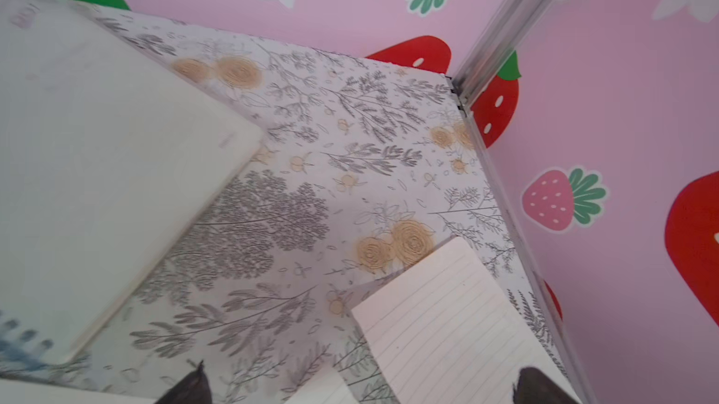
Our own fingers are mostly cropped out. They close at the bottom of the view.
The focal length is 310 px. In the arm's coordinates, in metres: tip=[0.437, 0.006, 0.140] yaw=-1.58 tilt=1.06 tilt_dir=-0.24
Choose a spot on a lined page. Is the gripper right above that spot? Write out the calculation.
Lined page: at (441, 325)
Spot straight below the gripper: (286, 403)
Gap right in the image: about 0.125 m
Gap up in the image: about 0.057 m
Image right, in the arm's axes = (cos(yaw), sin(yaw)) = (cos(-1.58), sin(-1.58)) = (-0.009, -1.000)
Image up, in the arm's axes = (-sin(yaw), cos(yaw)) = (1.000, -0.009)
Move = gap right * image right + gap up * image up = 0.125 * (-0.009, -1.000) + 0.057 * (1.000, -0.009) = (0.056, -0.126) m
Target = tip + move = (0.437, 0.006) + (0.056, -0.126) = (0.493, -0.120) m
Distance to move = sqrt(0.056^2 + (-0.126)^2) = 0.138 m
Lined up (within 0.02 m)? 0.138 >= 0.02, so no
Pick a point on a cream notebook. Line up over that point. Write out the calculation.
Cream notebook: at (65, 156)
Spot straight below the gripper: (286, 403)
Gap right in the image: about -0.159 m
Gap up in the image: about 0.124 m
Image right, in the arm's axes = (cos(yaw), sin(yaw)) = (cos(-1.58), sin(-1.58)) = (-0.009, -1.000)
Image up, in the arm's axes = (-sin(yaw), cos(yaw)) = (1.000, -0.009)
Move = gap right * image right + gap up * image up = -0.159 * (-0.009, -1.000) + 0.124 * (1.000, -0.009) = (0.125, 0.158) m
Target = tip + move = (0.437, 0.006) + (0.125, 0.158) = (0.562, 0.164) m
Distance to move = sqrt(0.125^2 + 0.158^2) = 0.201 m
Lined up already (within 0.02 m)? 0.201 >= 0.02, so no
